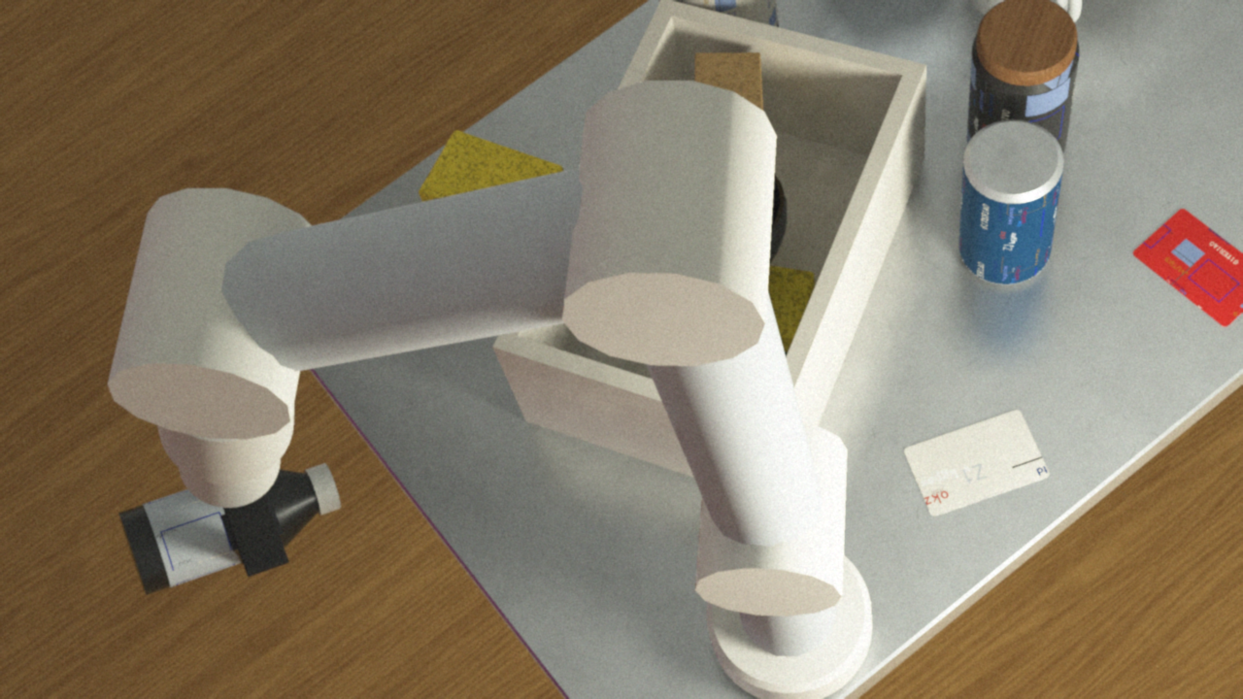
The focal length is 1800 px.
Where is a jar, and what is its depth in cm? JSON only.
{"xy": [1024, 67], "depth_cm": 122.4}
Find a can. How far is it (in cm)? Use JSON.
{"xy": [1009, 201], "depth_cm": 119.8}
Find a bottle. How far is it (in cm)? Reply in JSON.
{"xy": [199, 536], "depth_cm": 108.1}
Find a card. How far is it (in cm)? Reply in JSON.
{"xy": [1196, 265], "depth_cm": 128.8}
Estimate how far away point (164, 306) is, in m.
0.795
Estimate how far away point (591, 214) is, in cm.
71.7
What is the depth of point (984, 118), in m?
1.287
